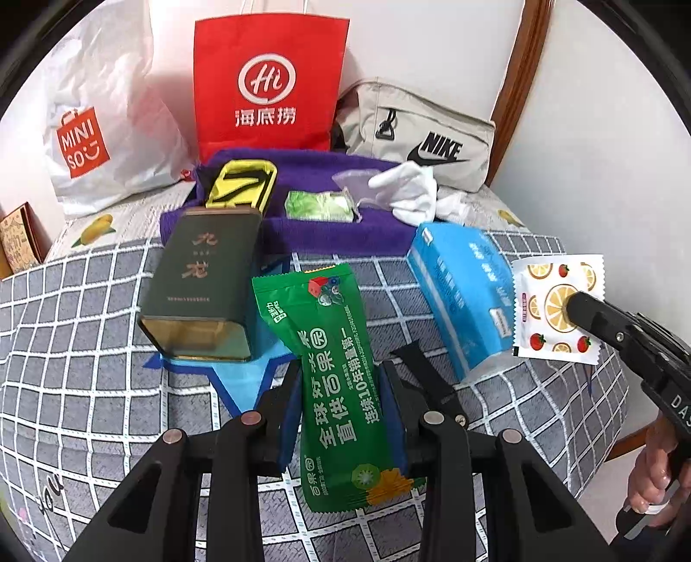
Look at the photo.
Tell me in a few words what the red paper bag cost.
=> Can't tell from the photo.
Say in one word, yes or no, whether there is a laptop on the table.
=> No
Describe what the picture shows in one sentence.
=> Black gripper jaws hold a green packet over a table with a grey checked cloth, where a dark green box, a blue pack and several bags sit, while a hand-held gripper on the right holds a white packet with fruit pictures.
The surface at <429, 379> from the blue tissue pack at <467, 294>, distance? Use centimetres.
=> 7.8
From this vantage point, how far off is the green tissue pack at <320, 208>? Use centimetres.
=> 28.1
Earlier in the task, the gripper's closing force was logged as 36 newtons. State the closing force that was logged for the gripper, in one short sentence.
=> The logged closing force was 36 newtons.
